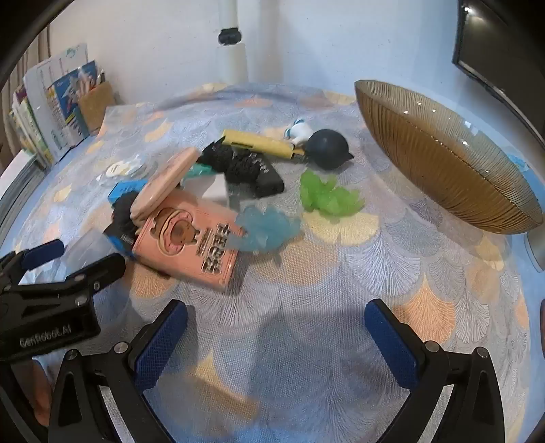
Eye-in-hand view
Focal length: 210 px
The camera is separated from pixel column 116, row 187 by 16.6 cm.
The depth gap between pixel column 349, row 239 and the farther pixel column 289, row 93 is 12.1 cm.
From pixel column 189, row 333 to pixel column 209, row 135 it is 21.6 cm.
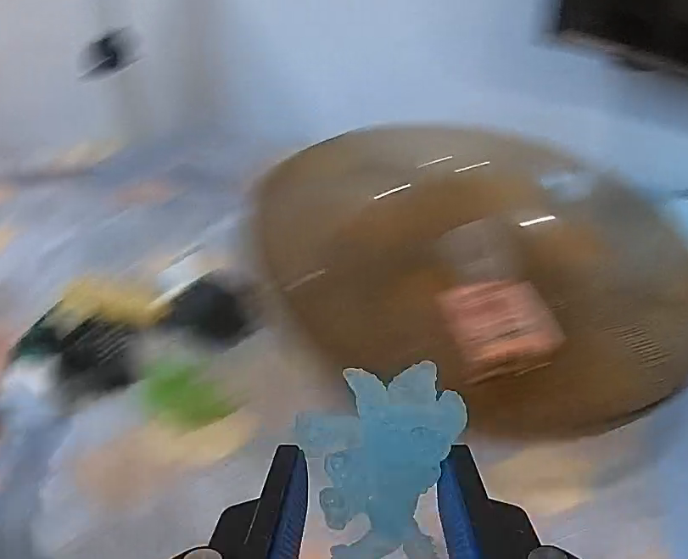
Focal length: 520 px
The camera is separated from pixel column 612, row 204 by 33.6 cm.
The depth gap between pixel column 646, row 461 and the farther pixel column 214, row 97 is 23.3 cm.
From pixel column 646, row 461 to pixel column 535, row 477 it is 6.8 cm.
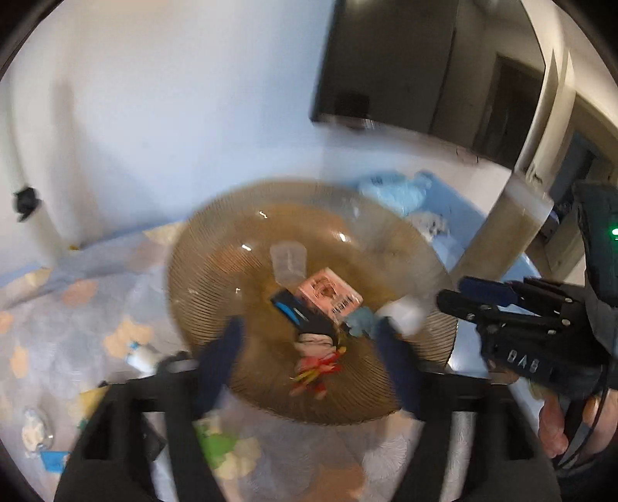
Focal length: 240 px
The camera is separated from pixel column 466, row 164 by 61.8 cm.
From pixel column 390, row 143 to pixel column 107, row 189 it is 49.3 cm.
